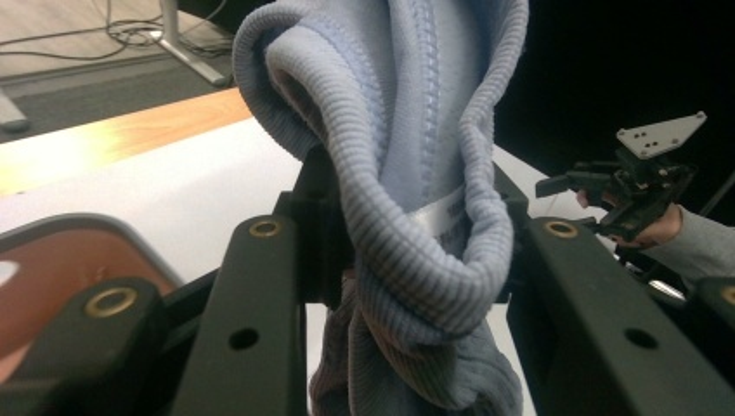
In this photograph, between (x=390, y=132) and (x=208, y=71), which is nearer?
(x=390, y=132)

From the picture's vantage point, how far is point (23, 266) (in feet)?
0.75

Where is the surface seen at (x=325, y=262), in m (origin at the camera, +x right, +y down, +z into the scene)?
(-0.010, 0.012, 0.086)

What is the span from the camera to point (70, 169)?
0.39 m

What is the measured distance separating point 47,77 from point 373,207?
1.96 meters

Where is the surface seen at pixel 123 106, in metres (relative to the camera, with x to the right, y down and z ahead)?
(-0.965, -0.403, 1.479)

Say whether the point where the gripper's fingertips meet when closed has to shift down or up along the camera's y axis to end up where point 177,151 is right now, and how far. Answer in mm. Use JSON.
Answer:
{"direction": "up", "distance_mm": 60}

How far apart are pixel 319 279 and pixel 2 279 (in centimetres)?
25.4

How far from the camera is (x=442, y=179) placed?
0.09 m

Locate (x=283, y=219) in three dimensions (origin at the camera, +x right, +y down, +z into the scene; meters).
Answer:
(-0.019, 0.002, 0.084)

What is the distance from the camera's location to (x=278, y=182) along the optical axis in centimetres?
44.1

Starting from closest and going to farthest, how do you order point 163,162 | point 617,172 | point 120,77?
1. point 163,162
2. point 617,172
3. point 120,77

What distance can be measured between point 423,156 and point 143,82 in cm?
192.7

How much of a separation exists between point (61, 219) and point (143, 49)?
2.01 metres

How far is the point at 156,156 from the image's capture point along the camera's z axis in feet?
1.36

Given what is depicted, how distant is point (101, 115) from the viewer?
4.619 ft

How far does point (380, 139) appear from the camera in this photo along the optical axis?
0.266 feet

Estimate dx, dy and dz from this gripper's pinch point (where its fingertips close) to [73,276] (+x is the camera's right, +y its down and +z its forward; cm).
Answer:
(-20.6, 5.1, 14.8)

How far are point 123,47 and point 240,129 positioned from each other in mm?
1772

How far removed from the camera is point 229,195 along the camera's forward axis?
405 mm

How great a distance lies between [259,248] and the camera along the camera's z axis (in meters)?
0.07

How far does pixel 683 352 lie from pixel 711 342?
0.048 ft

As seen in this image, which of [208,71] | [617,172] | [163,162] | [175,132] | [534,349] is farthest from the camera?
[208,71]

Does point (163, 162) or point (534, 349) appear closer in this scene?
point (534, 349)

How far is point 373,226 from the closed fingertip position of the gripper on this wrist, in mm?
39

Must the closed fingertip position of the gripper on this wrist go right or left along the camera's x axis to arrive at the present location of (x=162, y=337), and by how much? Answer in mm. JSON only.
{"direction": "left", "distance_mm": 40}

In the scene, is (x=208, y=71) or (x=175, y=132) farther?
(x=208, y=71)
